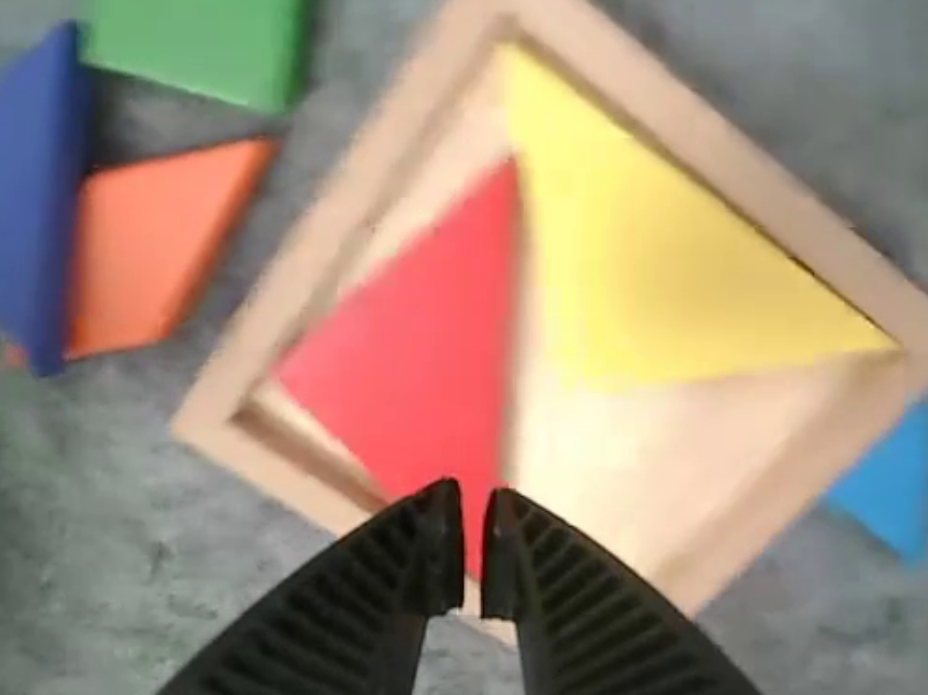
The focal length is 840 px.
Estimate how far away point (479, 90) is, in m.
0.162
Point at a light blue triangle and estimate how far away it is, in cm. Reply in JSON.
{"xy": [897, 470], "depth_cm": 18.9}
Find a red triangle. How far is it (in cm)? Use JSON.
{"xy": [410, 353], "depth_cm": 18.2}
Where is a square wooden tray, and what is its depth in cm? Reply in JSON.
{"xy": [347, 248], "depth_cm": 17.1}
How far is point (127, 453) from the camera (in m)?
0.200
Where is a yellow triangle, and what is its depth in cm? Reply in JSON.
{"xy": [645, 256], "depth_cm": 16.9}
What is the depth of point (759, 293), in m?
0.170
